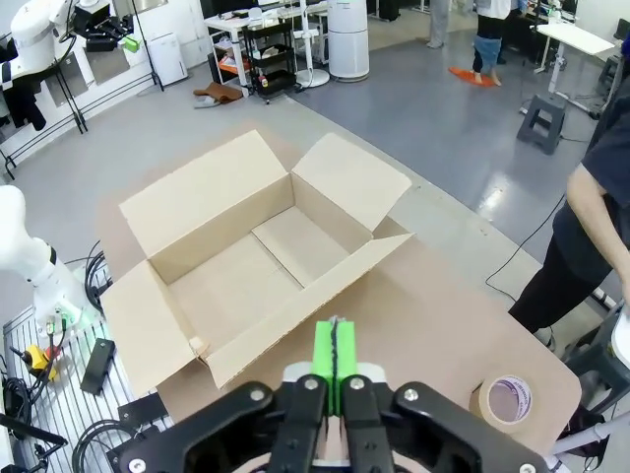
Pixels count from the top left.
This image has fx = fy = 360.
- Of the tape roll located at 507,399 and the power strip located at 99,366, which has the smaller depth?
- The tape roll.
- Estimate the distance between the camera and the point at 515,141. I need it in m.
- ~2.40 m.
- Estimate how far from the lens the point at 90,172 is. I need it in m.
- ~2.52 m.
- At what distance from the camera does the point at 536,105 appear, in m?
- ~2.16 m.
